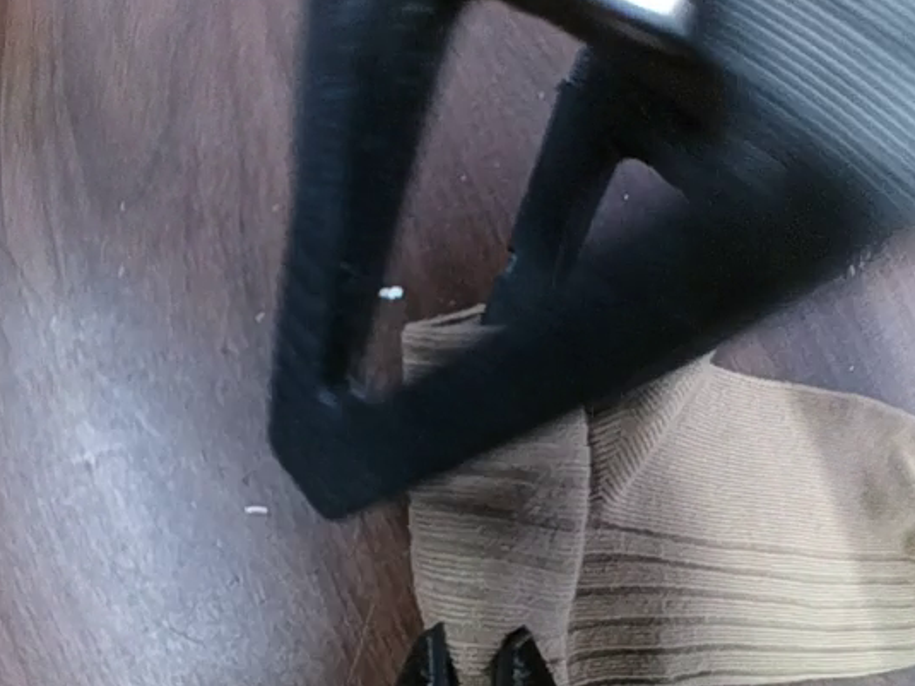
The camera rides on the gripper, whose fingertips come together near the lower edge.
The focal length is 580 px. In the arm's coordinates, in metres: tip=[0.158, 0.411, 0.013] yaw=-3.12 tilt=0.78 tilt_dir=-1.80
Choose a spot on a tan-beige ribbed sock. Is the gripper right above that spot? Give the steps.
Tan-beige ribbed sock: pixel (761, 531)
Where the gripper would land: (468, 649)
Gap right in the picture ≈ 0.074 m
Gap up in the picture ≈ 0.017 m
Picture right, in the arm's axes = (cos(yaw), sin(yaw)) = (cos(-3.12), sin(-3.12)) = (-1.000, -0.022)
Picture up, in the arm's axes = (-sin(yaw), cos(yaw)) = (0.022, -1.000)
Move = gap right × picture right + gap up × picture up = 0.074 × (-1.000, -0.022) + 0.017 × (0.022, -1.000) = (-0.074, -0.019) m
Target = tip + move = (0.158, 0.411) + (-0.074, -0.019) = (0.084, 0.392) m
Distance to move = √((-0.074)² + (-0.019)²) = 0.076 m
Lined up (within 0.02 m)? 0.076 ≥ 0.02, so no
